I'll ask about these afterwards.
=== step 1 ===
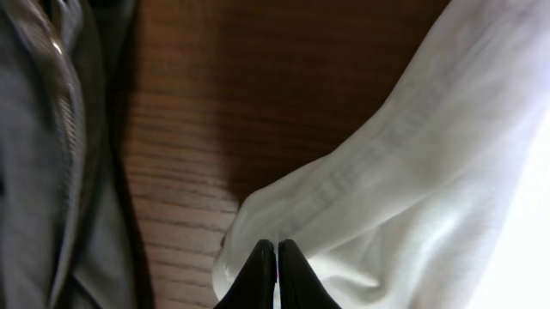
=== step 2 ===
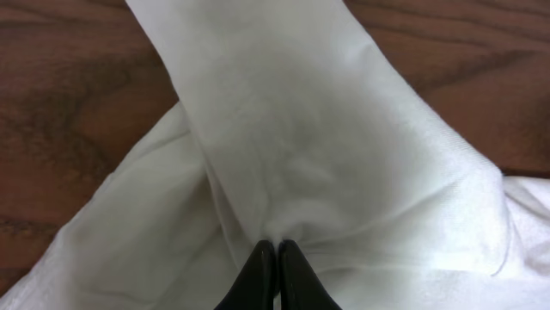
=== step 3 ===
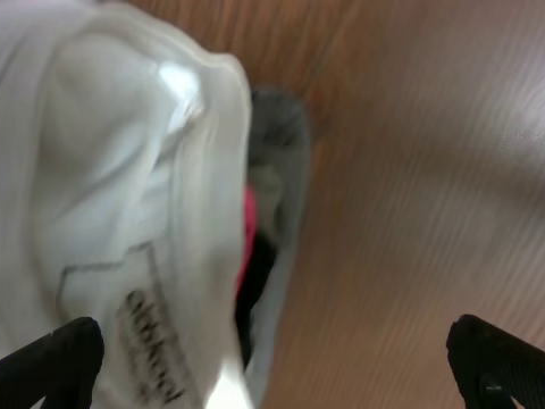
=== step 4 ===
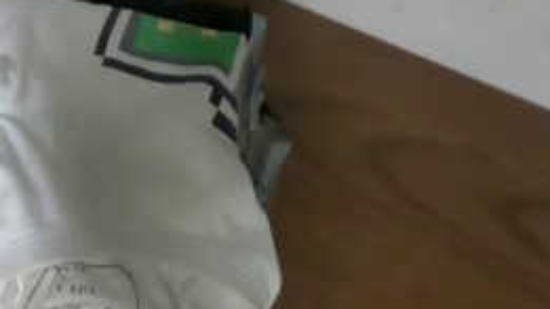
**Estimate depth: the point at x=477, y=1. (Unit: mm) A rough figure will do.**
522

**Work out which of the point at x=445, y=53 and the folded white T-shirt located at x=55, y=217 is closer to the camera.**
folded white T-shirt located at x=55, y=217

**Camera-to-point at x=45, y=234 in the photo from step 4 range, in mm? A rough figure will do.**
320

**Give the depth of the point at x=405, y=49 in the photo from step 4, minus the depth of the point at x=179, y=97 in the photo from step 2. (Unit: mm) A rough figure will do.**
489

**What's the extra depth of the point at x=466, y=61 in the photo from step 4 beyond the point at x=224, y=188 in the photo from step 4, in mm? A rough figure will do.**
233

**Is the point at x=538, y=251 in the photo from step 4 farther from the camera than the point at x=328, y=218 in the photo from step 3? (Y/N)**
Y

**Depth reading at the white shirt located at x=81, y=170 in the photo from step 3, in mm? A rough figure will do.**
134

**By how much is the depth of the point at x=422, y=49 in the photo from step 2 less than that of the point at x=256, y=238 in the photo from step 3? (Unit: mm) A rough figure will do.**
40

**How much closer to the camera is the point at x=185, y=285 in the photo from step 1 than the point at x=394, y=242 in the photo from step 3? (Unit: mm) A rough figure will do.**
84

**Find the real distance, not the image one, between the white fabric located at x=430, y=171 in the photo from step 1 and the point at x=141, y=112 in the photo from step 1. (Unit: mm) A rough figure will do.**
113

